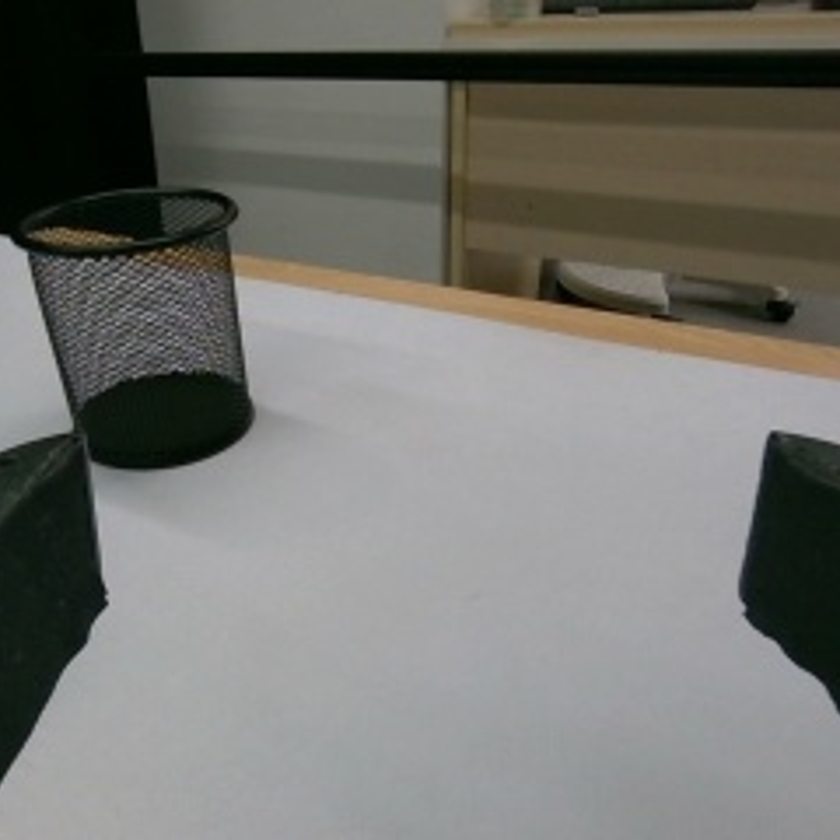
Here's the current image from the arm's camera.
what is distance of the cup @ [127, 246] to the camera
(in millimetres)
271 mm
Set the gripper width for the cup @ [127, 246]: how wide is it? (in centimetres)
7.3 cm
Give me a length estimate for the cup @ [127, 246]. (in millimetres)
125 mm
